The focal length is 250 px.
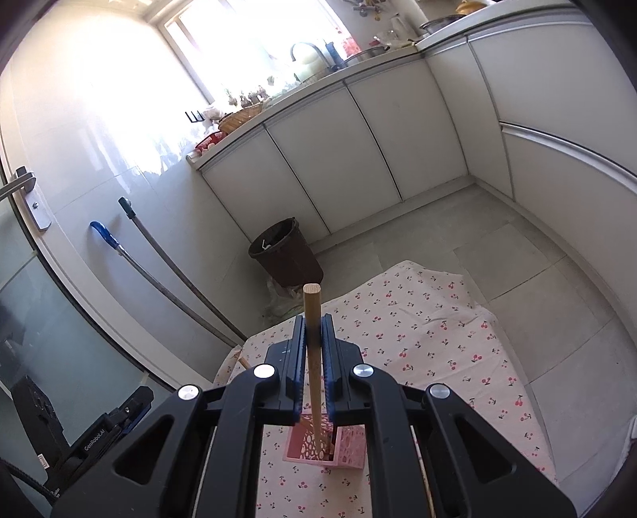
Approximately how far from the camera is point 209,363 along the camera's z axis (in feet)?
2.31

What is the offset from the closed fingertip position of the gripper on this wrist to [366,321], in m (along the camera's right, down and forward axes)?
(0.103, 0.081, 0.348)

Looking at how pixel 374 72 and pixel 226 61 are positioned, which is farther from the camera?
pixel 226 61

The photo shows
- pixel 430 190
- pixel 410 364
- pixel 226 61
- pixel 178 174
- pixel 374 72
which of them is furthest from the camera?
pixel 226 61

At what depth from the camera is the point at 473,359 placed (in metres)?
0.30

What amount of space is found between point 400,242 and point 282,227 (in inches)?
22.02

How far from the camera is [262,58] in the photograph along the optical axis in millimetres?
1220

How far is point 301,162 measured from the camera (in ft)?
3.42

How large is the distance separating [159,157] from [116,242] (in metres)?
0.52

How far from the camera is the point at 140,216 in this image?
667mm

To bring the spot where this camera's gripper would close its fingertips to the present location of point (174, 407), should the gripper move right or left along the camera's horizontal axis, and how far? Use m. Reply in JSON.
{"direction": "left", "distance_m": 0.041}

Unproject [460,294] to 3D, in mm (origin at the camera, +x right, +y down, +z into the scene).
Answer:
(306, 65, 447)

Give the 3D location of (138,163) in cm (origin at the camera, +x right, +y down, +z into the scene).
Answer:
(-67.4, -38.0, 70.5)

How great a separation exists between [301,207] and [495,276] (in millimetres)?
899

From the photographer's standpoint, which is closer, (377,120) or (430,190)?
(377,120)

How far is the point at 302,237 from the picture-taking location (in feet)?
3.50

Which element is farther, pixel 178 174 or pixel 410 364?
pixel 178 174

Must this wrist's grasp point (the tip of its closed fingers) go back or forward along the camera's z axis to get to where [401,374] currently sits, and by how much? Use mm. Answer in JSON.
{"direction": "forward", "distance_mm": 221}

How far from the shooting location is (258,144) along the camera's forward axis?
1.00 metres

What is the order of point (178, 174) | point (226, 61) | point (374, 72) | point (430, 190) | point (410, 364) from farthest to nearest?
point (226, 61) > point (430, 190) > point (178, 174) > point (374, 72) > point (410, 364)

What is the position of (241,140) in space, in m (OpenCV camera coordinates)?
(-0.330, -0.559, 0.986)

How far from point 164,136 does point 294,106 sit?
62.9 cm

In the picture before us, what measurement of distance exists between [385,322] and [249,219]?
3.147ft

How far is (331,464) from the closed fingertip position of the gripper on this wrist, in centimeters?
20.7

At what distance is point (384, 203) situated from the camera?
3.775ft

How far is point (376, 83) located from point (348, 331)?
0.98 meters

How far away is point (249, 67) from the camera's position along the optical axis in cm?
125.9
